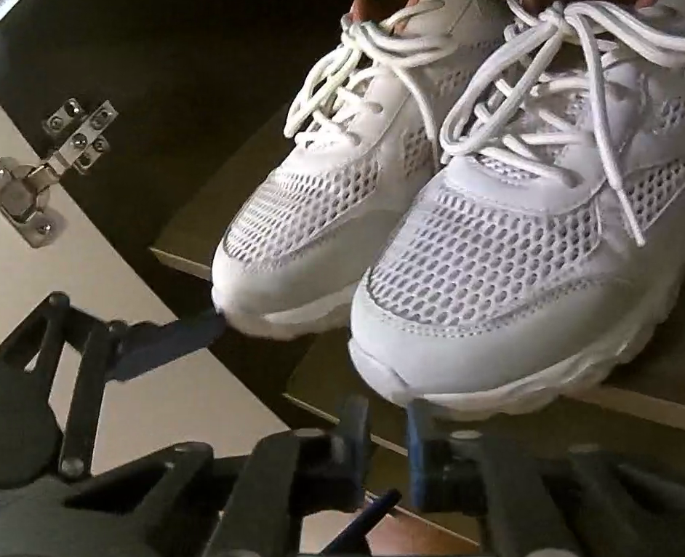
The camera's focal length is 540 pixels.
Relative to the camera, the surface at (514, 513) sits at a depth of 66 mm.
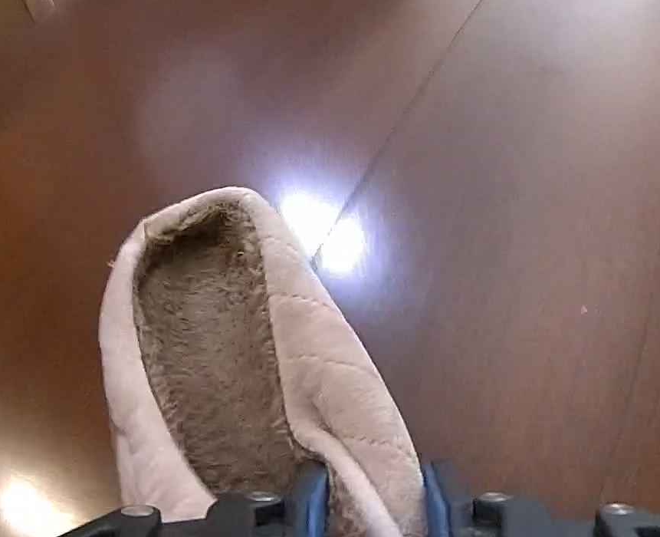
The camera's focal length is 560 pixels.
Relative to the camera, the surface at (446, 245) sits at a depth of 259 mm.
